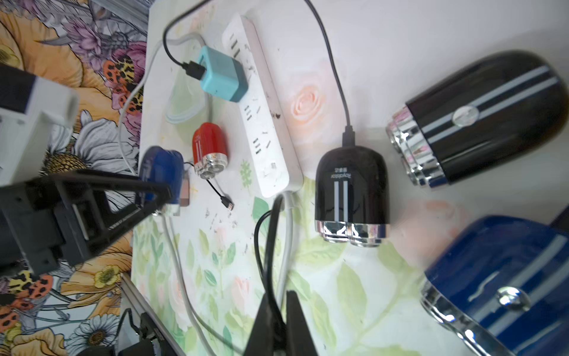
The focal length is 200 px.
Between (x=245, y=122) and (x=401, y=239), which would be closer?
(x=401, y=239)

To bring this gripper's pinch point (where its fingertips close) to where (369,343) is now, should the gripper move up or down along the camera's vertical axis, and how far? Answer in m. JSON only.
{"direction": "down", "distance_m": 0.069}

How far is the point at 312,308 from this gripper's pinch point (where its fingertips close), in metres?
0.123

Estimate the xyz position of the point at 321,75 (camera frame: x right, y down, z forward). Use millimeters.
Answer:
(42, -102, 198)

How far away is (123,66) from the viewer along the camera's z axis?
570 millimetres

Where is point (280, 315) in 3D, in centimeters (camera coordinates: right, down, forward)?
(0.1, 5.0, 8.3)

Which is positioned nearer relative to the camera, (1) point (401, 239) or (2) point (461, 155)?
(2) point (461, 155)

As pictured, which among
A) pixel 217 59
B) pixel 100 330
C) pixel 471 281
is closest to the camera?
pixel 471 281

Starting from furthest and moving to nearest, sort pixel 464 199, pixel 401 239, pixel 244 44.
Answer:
1. pixel 244 44
2. pixel 401 239
3. pixel 464 199

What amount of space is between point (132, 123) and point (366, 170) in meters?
0.685

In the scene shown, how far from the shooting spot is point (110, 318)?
58.7 centimetres

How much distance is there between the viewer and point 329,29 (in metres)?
0.194

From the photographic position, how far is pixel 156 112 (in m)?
0.476

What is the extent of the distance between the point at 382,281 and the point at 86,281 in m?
0.746

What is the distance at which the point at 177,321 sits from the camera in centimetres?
38.1

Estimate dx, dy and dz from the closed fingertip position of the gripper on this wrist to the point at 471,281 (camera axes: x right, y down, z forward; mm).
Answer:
(100, -5, 8)

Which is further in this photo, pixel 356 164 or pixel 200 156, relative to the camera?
pixel 200 156

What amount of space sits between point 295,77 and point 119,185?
199mm

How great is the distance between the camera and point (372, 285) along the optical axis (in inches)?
6.42

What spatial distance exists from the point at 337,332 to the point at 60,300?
2.356ft

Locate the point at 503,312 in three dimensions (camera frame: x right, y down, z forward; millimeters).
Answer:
(107, 56, 95)

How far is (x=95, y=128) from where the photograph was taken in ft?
1.761

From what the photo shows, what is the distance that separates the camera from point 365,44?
17.1cm

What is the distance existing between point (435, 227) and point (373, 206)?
4.4 cm

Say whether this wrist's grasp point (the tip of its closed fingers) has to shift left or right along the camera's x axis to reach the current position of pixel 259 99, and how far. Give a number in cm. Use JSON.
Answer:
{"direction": "left", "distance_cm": 2.2}

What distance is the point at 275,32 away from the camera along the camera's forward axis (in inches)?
9.41

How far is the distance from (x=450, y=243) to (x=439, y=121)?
6.8cm
